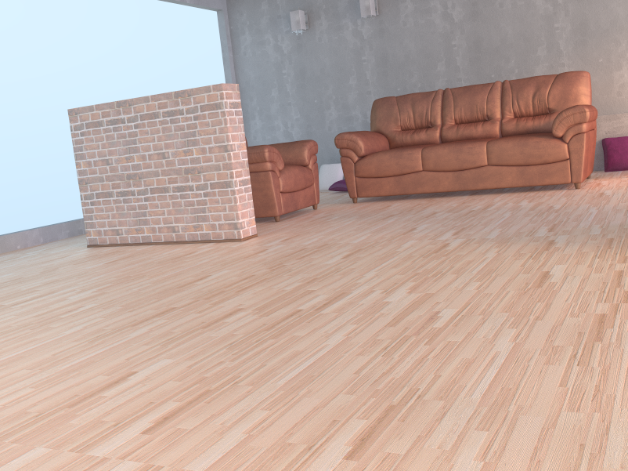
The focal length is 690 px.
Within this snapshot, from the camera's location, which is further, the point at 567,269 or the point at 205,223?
the point at 205,223

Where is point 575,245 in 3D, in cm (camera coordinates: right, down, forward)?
(121, 5, 325)

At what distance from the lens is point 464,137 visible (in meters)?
6.36

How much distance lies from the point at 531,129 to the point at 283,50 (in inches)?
136

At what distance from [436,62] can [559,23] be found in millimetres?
1301

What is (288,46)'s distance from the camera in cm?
829

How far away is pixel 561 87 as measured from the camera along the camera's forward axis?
6068 millimetres

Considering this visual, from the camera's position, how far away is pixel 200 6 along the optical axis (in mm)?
8141

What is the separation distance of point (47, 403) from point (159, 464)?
0.60 m

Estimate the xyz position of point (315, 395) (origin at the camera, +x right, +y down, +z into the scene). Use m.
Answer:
(0.00, 0.40, 1.74)

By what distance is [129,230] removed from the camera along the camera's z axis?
510cm

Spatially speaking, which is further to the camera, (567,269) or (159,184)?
(159,184)

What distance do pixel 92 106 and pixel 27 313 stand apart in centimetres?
237

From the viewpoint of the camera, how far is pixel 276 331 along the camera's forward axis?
7.75 feet

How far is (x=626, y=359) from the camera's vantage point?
1.75 m

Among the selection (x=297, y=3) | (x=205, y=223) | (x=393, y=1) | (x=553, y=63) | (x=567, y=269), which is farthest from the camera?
(x=297, y=3)

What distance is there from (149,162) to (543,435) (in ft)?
13.0

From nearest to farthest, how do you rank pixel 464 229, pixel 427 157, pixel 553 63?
pixel 464 229
pixel 427 157
pixel 553 63

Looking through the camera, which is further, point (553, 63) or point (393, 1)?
point (393, 1)

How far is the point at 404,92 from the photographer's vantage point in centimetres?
775

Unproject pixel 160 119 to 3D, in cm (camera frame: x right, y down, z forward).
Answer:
(-107, -81, 480)

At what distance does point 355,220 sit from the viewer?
16.7ft

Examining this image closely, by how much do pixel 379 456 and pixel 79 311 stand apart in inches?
79.5
